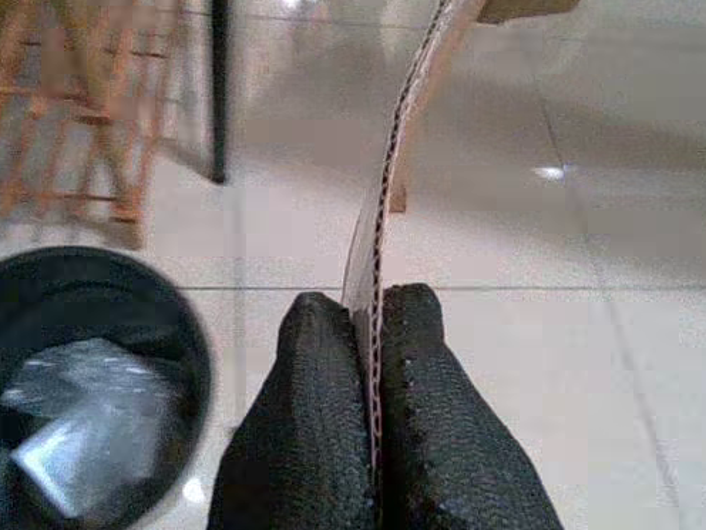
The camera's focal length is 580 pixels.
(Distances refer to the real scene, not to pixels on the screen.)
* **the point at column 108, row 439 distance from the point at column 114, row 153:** 11.7 inches
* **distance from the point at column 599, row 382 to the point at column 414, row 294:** 31.1 inches
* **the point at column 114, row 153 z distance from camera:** 23.1 inches
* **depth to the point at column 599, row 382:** 31.2 inches
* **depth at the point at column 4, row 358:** 20.5 inches
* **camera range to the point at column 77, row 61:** 18.8 inches
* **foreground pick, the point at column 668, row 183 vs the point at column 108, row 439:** the point at column 108, row 439
